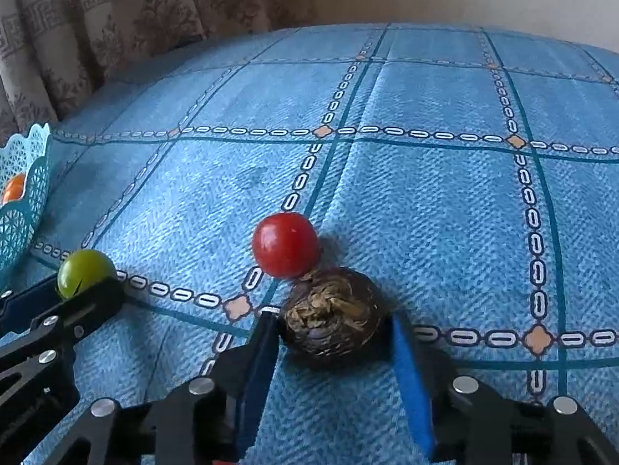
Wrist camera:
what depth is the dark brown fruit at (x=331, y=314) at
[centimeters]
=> About 11.6 cm from the camera.
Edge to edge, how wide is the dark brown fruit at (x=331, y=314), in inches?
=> That'd be about 1.4 in.
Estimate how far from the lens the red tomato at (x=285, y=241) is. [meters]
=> About 0.139 m.
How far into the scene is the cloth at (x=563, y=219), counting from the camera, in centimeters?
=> The cloth at (x=563, y=219) sits about 14.7 cm away.
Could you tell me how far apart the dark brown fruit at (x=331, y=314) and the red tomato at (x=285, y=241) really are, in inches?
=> They're about 1.5 in apart.
